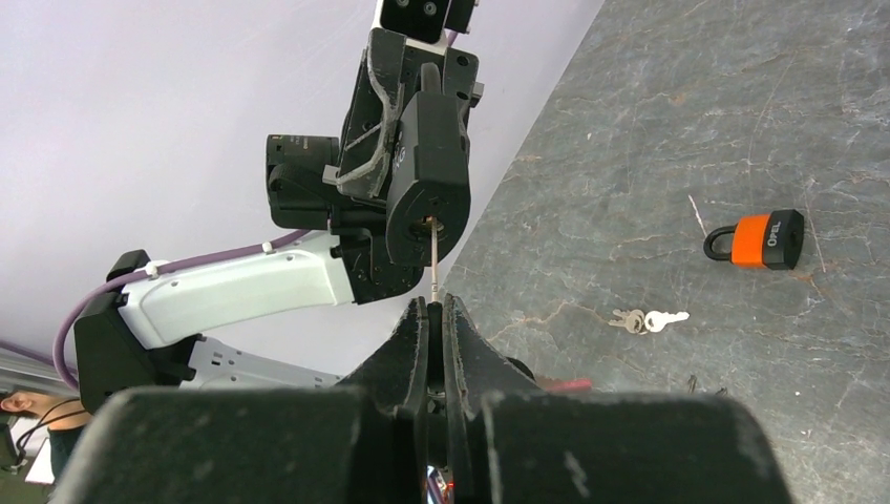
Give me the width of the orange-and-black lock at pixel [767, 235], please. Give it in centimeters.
approx. 4.2 centimeters

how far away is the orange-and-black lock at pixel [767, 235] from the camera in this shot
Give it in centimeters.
approx. 35.2 centimeters

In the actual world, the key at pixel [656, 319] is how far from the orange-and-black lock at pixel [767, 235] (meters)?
approx. 0.120 meters

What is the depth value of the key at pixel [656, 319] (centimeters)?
approx. 42.8 centimeters

